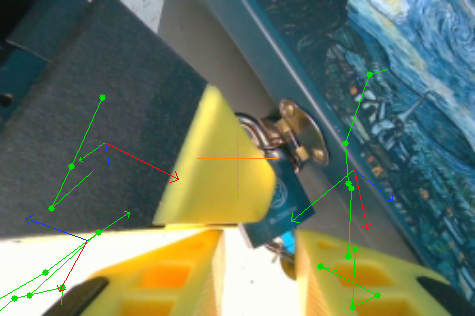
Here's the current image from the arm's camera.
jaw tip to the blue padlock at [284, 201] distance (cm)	1.5
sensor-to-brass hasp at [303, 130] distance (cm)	9.8
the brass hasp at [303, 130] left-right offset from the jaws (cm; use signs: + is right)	1.3
